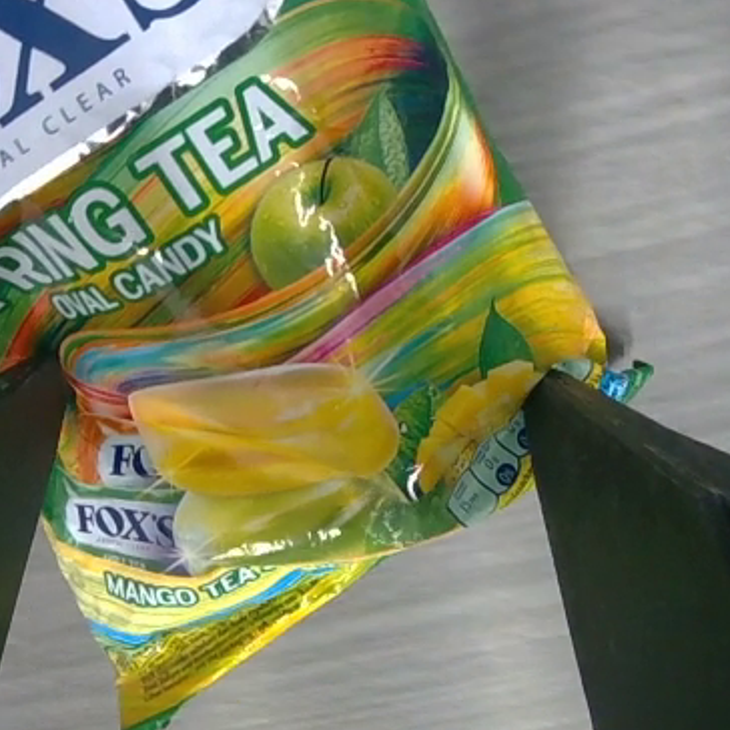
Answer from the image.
(1) left or right for the green packet seen at 121,143
Solution: left
